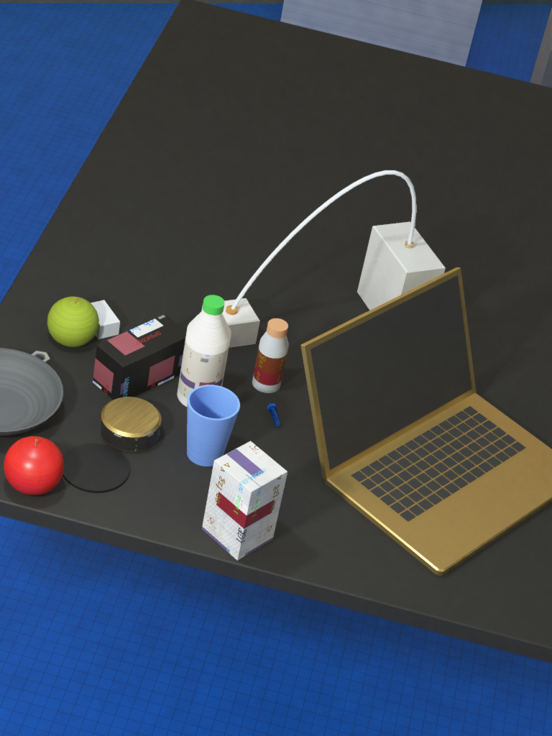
The camera is separated from the coaster @ x=95, y=468 by 2.25 metres.
The camera is separated from the block @ x=106, y=320 by 2.46 metres.
Measured from the camera, the bottle @ x=271, y=357 is 2.39 metres away.
Of the two, the spot at pixel x=284, y=142 and the box @ x=139, y=358, the farther is the spot at pixel x=284, y=142.
For the spot at pixel x=486, y=658 versus the spot at pixel x=10, y=405, the deeper object is the spot at pixel x=486, y=658.
The actual distance between the spot at pixel x=10, y=405 and the block @ x=106, y=320 is close to 0.23 metres.
Seen from the camera, the spot at pixel x=425, y=554 lies at a depth of 2.21 metres.
